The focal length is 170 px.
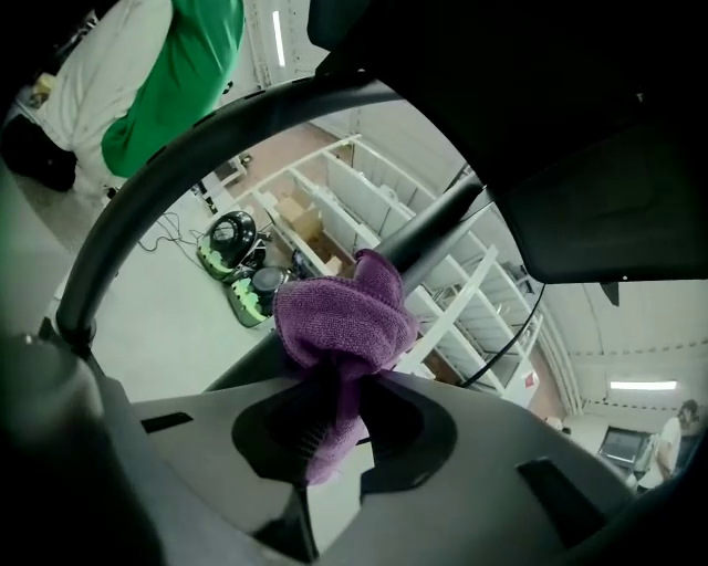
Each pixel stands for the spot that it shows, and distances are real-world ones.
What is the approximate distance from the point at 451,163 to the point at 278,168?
8.238 ft

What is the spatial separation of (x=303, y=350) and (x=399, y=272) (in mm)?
86

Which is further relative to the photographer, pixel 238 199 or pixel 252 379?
pixel 238 199

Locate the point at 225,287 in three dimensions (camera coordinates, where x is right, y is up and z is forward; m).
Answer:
(-0.787, -0.022, 0.903)

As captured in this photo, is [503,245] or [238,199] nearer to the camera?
[238,199]

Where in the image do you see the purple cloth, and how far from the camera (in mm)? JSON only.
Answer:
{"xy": [342, 315], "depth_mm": 91}

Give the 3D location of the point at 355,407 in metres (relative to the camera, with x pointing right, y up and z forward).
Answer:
(0.003, -0.077, 0.092)

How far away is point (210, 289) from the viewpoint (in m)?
0.729

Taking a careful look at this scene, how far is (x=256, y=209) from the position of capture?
192.4 cm

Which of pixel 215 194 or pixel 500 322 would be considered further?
pixel 215 194

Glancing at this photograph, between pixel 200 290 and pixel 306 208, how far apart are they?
85.3 cm

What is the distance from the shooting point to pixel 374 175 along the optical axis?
5.885ft

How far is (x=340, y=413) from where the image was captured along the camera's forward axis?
0.298 feet

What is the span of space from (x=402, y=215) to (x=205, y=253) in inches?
57.00

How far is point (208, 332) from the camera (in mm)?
508

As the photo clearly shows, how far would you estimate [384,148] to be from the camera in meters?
2.392

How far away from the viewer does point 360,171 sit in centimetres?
193.9

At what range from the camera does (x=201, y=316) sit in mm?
527
